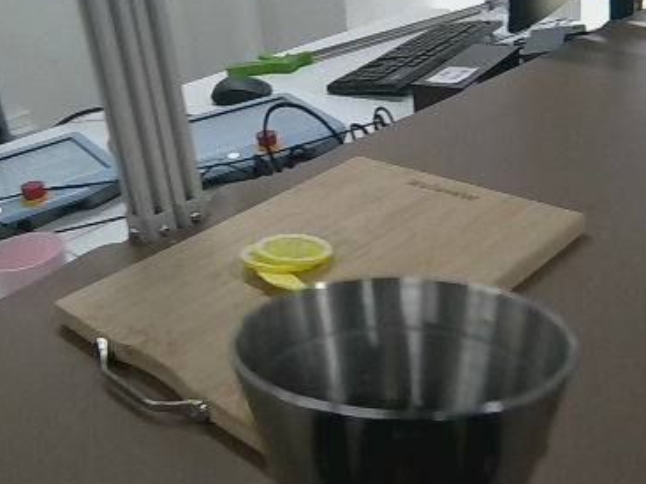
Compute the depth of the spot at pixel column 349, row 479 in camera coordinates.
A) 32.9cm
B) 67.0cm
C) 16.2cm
C
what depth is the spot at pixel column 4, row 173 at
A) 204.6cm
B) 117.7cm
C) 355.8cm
B
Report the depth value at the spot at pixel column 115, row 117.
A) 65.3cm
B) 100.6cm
A
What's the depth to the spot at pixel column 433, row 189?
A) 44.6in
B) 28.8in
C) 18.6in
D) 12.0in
B
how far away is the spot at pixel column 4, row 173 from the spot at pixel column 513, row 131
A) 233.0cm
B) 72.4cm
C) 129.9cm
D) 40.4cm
B
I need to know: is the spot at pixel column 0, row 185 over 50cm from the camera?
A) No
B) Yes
B
